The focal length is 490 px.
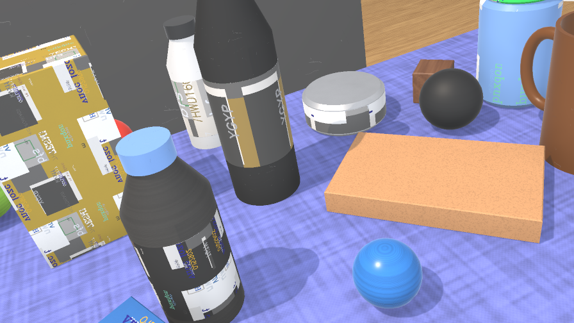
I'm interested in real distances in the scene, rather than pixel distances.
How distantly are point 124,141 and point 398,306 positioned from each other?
185mm

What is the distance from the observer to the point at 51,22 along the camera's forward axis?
2.512 feet

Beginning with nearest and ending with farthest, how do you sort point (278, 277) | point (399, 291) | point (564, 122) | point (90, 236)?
point (399, 291), point (278, 277), point (564, 122), point (90, 236)

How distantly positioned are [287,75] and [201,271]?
72.7 centimetres

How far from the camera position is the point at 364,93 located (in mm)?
480

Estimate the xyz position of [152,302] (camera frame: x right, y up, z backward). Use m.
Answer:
(-0.095, -0.100, -0.345)

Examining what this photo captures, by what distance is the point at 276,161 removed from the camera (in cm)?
39.6

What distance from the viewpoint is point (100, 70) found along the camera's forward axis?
82.8cm

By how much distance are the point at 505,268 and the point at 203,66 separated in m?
0.250

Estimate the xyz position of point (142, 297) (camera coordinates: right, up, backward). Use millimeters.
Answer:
(-104, -98, -351)

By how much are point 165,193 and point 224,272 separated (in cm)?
7.0

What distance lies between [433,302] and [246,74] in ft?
0.652

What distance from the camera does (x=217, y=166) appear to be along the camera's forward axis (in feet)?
1.572

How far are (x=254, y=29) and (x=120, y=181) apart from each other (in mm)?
161

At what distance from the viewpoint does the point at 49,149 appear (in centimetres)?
35.3

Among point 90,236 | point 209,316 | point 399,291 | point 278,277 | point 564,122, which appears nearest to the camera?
point 399,291

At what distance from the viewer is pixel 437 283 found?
31.7 cm

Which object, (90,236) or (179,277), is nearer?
(179,277)

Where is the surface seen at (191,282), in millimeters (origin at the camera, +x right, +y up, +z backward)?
(-57, -71, -288)

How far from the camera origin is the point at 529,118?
0.458 metres

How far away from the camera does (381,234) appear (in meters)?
0.363
